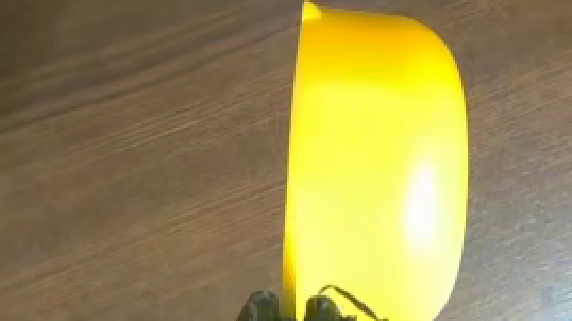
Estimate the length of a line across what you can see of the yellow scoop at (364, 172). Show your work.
Physical span ≈ 2.6 cm
Edges: (290, 168), (467, 178)
Span in the image = √((467 - 290)² + (178 - 168)²) = 177 px
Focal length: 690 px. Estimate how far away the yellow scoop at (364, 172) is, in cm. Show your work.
Depth = focal length × physical span / span in the image = 690 × 2.6 / 177 = 10.1 cm
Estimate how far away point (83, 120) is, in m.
0.355
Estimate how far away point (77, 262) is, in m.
0.339
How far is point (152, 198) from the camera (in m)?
0.348
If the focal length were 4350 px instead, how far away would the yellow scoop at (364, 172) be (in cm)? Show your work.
Depth = focal length × physical span / span in the image = 4350 × 2.6 / 177 = 63.9 cm
